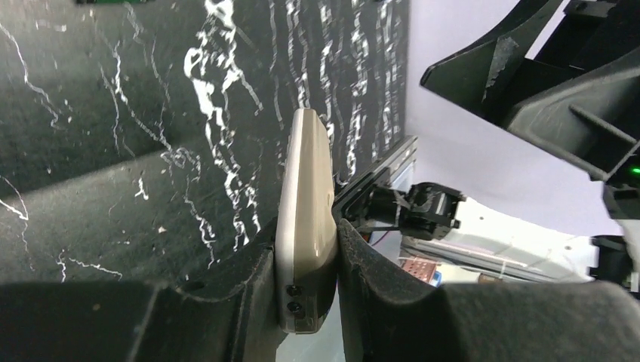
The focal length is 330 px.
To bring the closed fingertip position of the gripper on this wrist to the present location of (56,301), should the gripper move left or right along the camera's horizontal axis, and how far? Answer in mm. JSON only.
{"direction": "left", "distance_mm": 24}

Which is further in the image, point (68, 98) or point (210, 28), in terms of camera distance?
point (210, 28)

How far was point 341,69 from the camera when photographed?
43.0 centimetres

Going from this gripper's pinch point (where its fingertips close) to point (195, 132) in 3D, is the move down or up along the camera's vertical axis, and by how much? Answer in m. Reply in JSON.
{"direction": "up", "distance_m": 0.057}

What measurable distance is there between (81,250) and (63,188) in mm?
40

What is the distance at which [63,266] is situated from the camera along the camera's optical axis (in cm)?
18.5

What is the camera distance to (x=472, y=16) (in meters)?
0.63

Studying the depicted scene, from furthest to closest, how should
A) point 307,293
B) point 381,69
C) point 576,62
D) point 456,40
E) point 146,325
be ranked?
point 456,40
point 381,69
point 576,62
point 307,293
point 146,325

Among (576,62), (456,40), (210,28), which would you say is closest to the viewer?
(576,62)

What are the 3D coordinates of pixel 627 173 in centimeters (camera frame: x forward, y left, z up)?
(26.6, -25.9, 0.9)

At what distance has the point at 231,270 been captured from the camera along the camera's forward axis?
86 millimetres

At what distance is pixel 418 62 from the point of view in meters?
0.72

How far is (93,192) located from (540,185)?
791 millimetres

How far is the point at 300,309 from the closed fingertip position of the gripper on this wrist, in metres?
0.05

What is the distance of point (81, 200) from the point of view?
18.8 centimetres

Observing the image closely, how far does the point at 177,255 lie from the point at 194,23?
0.17 meters

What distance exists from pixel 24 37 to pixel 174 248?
0.16 m

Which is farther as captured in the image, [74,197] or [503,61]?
[503,61]

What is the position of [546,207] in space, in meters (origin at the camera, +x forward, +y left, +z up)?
(0.703, -0.507, -0.052)

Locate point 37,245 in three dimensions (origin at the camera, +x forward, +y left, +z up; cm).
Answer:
(17.2, 14.8, -3.3)

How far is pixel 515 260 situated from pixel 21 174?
1.905 ft

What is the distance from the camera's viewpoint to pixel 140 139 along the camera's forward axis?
0.695 ft

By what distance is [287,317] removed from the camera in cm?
11.2

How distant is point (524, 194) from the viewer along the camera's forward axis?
0.71m

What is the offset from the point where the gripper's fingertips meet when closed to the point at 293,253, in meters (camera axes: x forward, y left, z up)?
(-0.048, 0.004, -0.004)

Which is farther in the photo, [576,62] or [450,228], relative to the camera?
[450,228]

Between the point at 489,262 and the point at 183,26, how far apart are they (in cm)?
77.7
